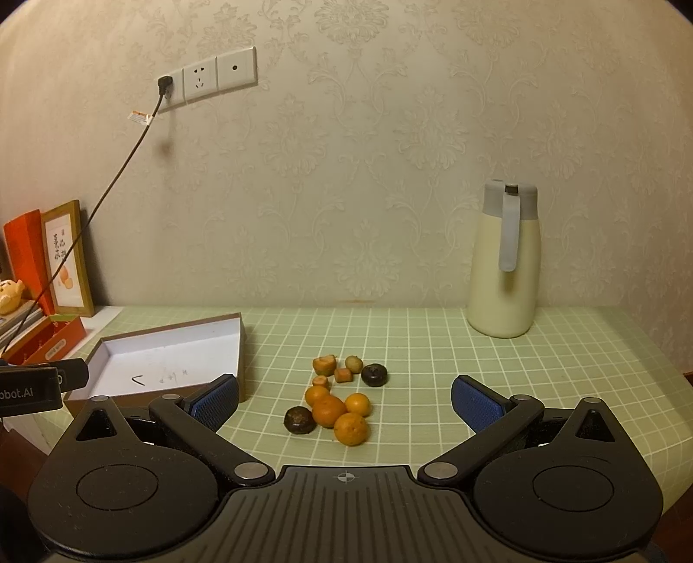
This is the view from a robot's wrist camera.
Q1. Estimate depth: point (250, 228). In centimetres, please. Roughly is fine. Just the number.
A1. 67

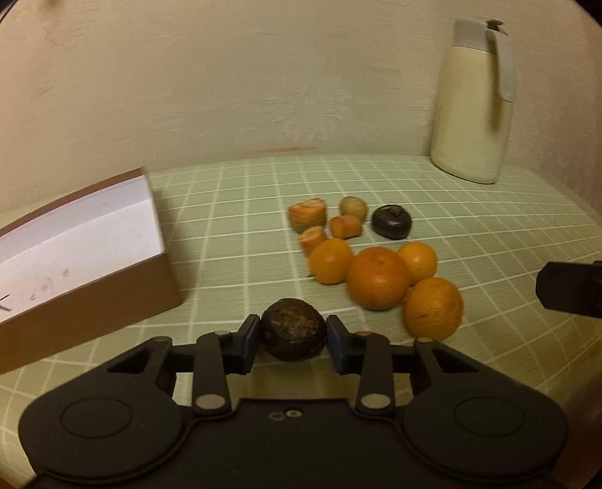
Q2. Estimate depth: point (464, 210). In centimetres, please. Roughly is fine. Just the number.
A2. 30

